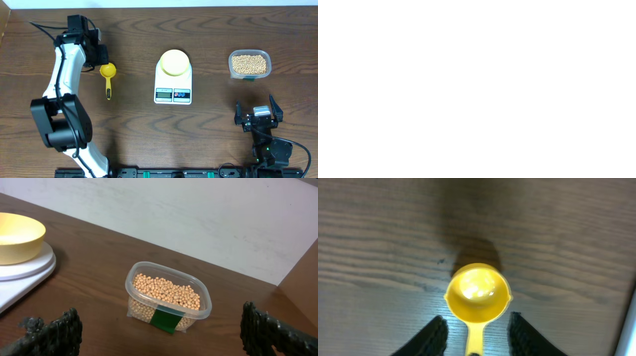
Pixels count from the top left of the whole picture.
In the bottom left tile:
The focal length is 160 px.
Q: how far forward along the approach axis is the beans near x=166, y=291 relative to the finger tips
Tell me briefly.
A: 18 cm.
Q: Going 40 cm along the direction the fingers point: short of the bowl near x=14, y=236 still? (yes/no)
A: no
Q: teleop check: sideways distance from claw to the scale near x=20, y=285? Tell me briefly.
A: 22 cm to the left, approximately.
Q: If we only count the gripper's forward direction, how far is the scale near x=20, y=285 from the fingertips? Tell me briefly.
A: Approximately 15 cm.
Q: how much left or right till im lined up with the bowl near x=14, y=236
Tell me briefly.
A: 28 cm to the left, approximately.
